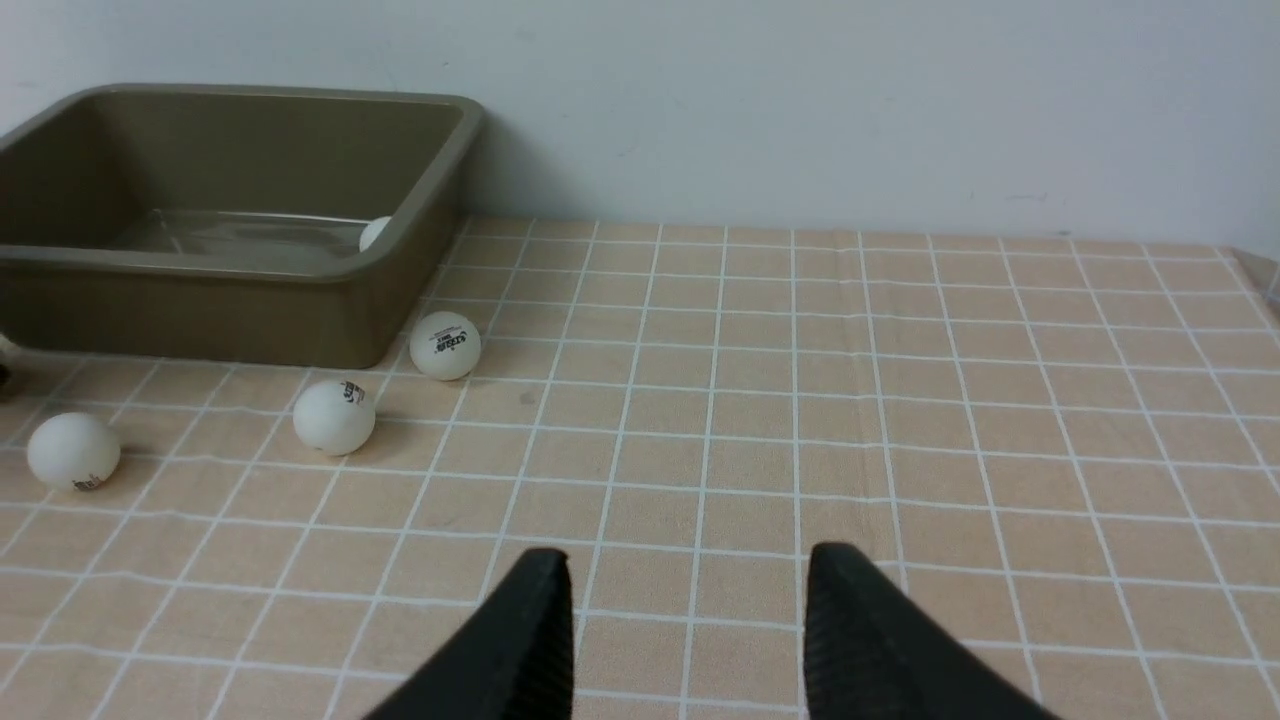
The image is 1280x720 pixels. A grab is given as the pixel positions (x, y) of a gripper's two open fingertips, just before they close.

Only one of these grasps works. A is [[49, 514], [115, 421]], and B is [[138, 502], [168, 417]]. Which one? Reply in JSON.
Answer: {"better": "A", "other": "misses"}

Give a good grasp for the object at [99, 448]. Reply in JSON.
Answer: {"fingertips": [[14, 471], [150, 457]]}

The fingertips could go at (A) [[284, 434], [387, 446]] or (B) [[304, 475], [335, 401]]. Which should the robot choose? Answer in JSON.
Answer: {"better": "A", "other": "blocked"}

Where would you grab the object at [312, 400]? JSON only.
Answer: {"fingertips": [[286, 440], [388, 438]]}

